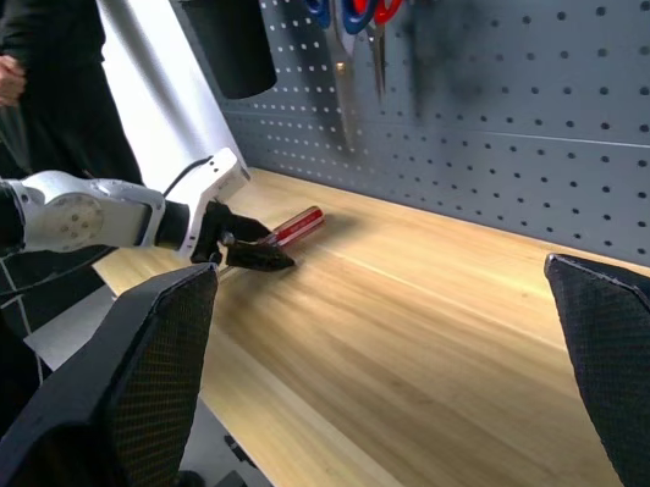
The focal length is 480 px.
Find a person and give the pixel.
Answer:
(28, 51)

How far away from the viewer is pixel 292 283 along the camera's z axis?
50.3 centimetres

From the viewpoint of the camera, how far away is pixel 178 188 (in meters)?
0.485

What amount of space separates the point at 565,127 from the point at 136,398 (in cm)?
37.6

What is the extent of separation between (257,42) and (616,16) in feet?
1.038

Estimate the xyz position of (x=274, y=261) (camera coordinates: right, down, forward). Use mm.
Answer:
(-54, 20, 521)

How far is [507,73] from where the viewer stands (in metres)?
0.367

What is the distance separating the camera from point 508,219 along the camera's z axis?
18.12 inches

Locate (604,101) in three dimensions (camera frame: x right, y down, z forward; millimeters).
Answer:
(192, -98, 322)

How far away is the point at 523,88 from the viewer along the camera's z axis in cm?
36.5

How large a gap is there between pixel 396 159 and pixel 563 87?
0.764 ft

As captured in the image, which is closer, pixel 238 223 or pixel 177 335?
pixel 177 335

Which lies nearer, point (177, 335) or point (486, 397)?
point (177, 335)

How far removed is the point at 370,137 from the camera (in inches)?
22.18

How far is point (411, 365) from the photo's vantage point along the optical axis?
358mm

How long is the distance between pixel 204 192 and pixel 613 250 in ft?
1.207

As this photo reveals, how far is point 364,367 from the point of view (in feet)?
1.226

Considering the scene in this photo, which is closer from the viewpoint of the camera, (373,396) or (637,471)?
(637,471)
